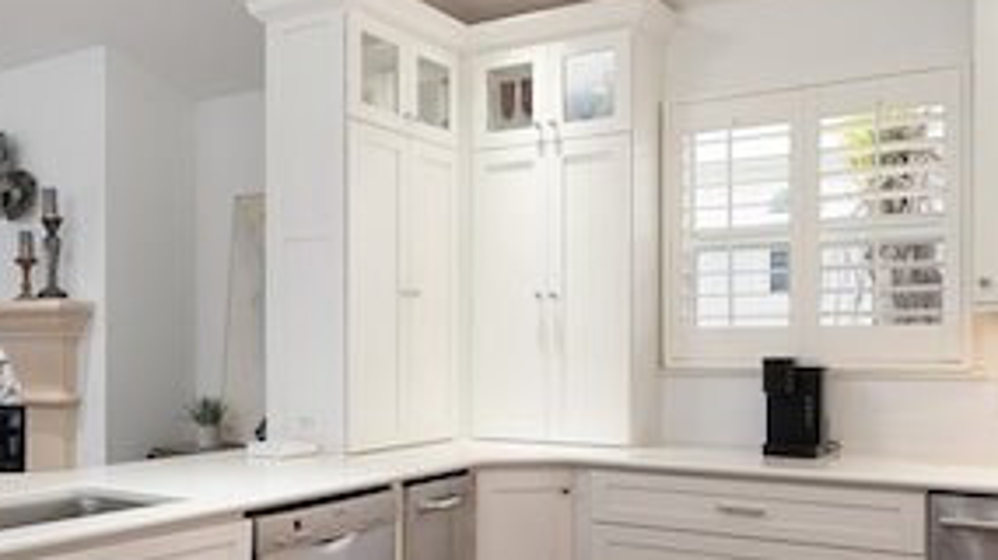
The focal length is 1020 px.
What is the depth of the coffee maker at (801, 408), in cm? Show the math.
Edge pixels: (793, 357), (793, 458)
Actual span ≈ 33.0 cm
Span in the image = 458 - 357 = 101 px
Distance = focal length * actual span / span in the image = 1020 * 33.0 / 101 = 333.3 cm
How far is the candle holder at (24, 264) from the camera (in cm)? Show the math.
Edge pixels: (25, 229), (26, 299)
Actual span ≈ 35.7 cm
Span in the image = sqrt((26 - 25)^2 + (299 - 229)^2) = 70 px
Distance = focal length * actual span / span in the image = 1020 * 35.7 / 70 = 520.2 cm
